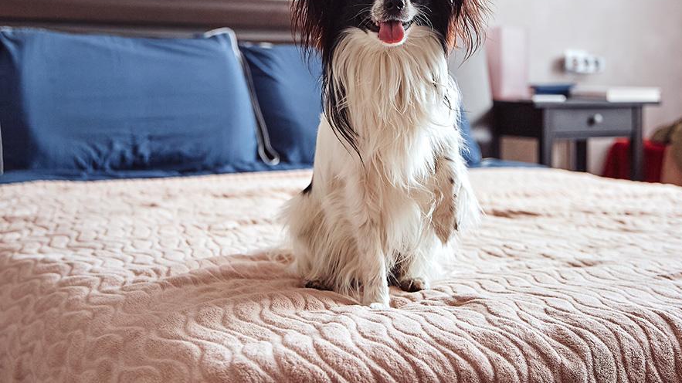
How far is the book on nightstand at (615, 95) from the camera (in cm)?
343.2
